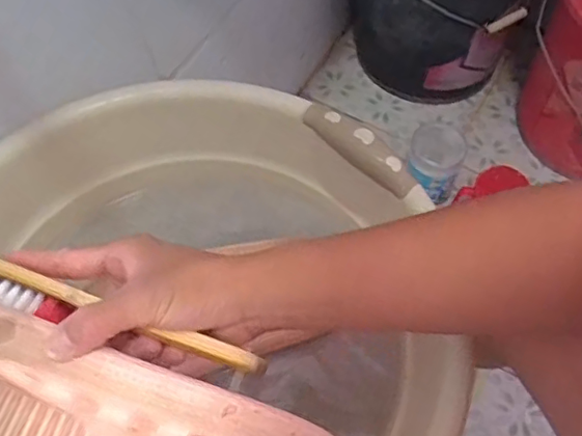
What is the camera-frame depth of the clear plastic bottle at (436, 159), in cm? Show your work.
Edges: (436, 122), (436, 205)
Actual size across the line of sight ≈ 13.3 cm
Apparent size = 205 - 122 = 83 px
Focal length ≈ 580 px
Depth = focal length × actual size / apparent size = 580 × 13.3 / 83 = 92.9 cm
